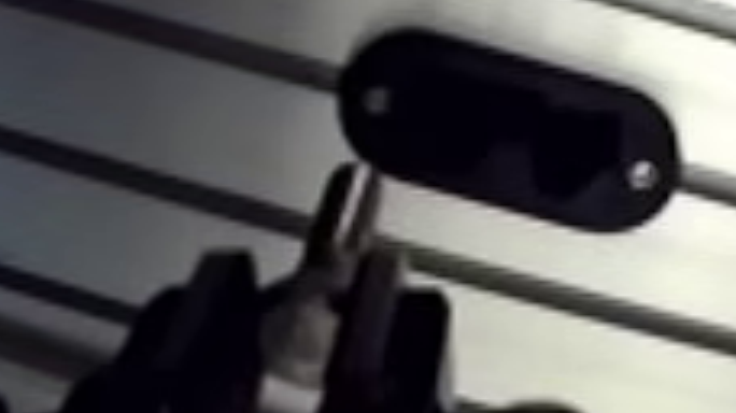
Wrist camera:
For a 3.2 cm opening, is the black oval holder plate narrow enough? Reply YES or NO.
=> NO
how long is the black oval holder plate
Reply in plain English.
=> I'd guess 10.5 cm.
